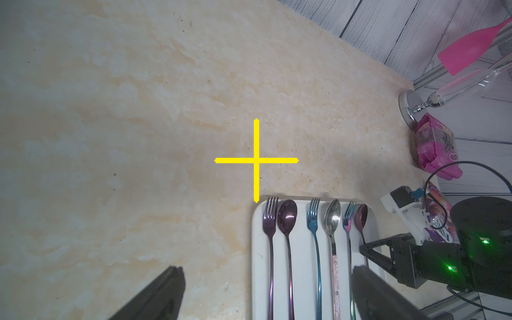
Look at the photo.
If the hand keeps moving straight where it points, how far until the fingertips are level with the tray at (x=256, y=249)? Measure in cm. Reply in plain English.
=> Along where the gripper points, the separation between its tips and the tray at (x=256, y=249) is 12.4 centimeters.
